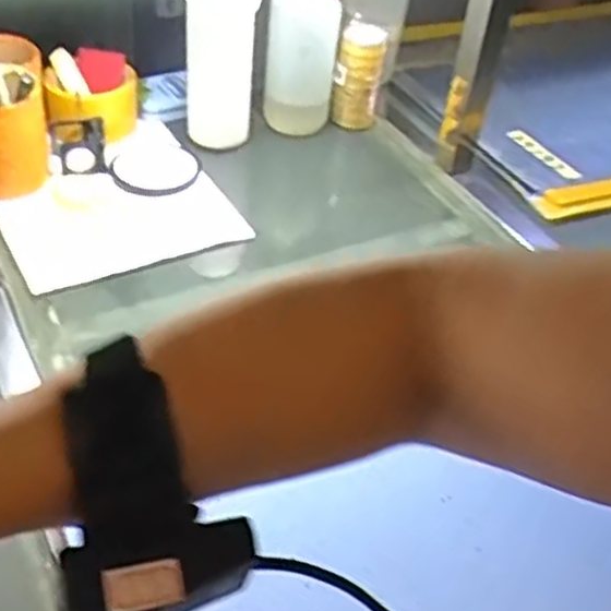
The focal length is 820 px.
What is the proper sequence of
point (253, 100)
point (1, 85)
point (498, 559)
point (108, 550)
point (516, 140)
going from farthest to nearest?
point (516, 140)
point (253, 100)
point (1, 85)
point (498, 559)
point (108, 550)

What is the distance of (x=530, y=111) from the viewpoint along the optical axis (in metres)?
1.00

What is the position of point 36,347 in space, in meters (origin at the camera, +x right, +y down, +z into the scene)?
(-0.213, 0.033, 0.638)

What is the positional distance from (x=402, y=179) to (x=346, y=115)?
4.47 inches

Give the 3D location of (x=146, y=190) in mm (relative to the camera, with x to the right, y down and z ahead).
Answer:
(-158, -115, 812)

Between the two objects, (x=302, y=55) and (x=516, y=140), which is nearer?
(x=302, y=55)

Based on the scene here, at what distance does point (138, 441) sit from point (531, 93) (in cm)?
85.2

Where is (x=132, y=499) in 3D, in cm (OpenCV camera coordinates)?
(-6.0, 6.7, 28.1)

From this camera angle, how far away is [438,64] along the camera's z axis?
1042mm

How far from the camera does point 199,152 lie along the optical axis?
2.933 ft

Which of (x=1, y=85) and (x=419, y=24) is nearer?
(x=1, y=85)

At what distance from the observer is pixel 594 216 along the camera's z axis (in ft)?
2.96

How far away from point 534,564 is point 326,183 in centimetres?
50.9

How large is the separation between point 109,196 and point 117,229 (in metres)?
0.04

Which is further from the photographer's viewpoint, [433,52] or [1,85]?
[433,52]

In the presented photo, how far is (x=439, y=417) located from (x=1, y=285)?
0.49 meters

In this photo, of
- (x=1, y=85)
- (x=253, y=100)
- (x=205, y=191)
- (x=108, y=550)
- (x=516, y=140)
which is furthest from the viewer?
(x=516, y=140)

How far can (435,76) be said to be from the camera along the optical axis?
3.363 ft

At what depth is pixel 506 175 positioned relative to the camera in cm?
90.4

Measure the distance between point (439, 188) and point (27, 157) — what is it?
0.41 m

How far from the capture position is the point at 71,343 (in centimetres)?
64.9

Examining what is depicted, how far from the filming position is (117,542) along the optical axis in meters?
0.28

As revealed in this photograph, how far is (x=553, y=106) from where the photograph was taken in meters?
1.02
